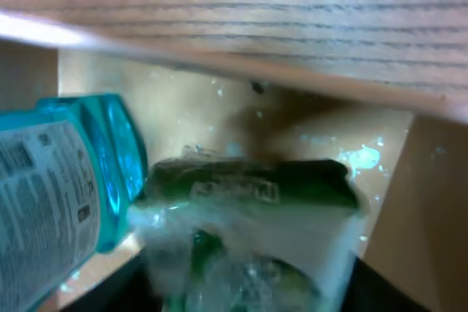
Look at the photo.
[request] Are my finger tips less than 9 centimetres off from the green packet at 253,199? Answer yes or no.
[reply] yes
